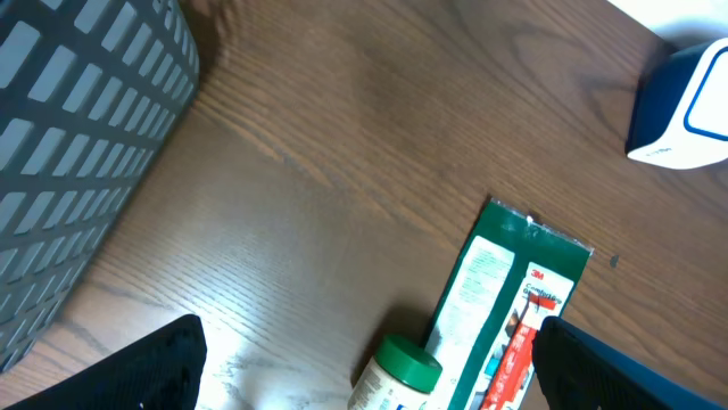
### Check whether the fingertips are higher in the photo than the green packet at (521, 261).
No.

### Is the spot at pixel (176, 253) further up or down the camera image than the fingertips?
In the camera image, the spot at pixel (176, 253) appears further up.

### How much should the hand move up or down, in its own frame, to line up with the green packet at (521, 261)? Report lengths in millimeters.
The gripper should go 164 mm down.

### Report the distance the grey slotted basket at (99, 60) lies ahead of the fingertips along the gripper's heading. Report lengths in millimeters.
129 mm along the approach axis.

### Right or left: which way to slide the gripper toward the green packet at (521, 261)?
The green packet at (521, 261)? right.

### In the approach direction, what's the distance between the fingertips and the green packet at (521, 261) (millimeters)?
Roughly 271 mm ahead of the tips.

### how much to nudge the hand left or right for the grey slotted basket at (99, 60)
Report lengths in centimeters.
Approximately 13.6 cm to the left.

